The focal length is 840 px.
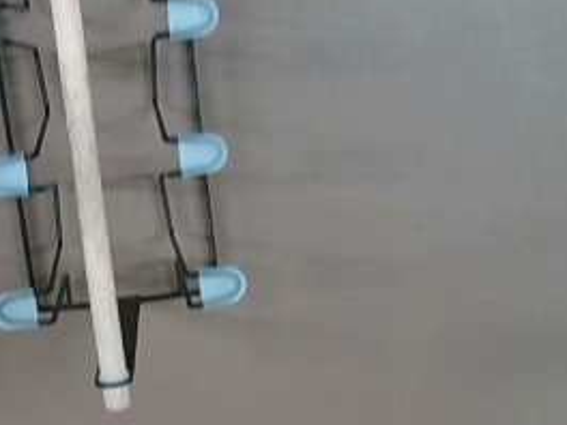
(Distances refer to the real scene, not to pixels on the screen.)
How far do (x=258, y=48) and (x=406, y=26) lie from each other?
97 millimetres

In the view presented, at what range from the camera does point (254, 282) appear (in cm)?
59.2

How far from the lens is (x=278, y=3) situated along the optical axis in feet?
1.84

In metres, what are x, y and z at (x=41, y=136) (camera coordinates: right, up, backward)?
(-0.163, 0.052, -0.551)

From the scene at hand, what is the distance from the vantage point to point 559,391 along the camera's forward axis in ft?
2.10

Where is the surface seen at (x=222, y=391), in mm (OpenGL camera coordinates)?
(-45, -131, -602)

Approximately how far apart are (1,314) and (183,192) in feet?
0.49

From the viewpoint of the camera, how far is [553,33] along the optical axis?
1.946 feet

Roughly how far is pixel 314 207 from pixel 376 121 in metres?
0.07

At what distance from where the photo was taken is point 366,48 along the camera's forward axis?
57.6 cm

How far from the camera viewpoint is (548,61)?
59.6 cm

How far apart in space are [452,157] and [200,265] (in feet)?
0.61

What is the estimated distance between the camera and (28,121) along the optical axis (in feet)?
1.80

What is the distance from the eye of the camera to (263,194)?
0.58 meters

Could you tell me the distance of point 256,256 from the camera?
1.931 feet

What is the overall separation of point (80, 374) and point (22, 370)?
0.04 metres

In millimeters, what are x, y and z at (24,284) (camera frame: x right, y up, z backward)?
(-182, -50, -566)
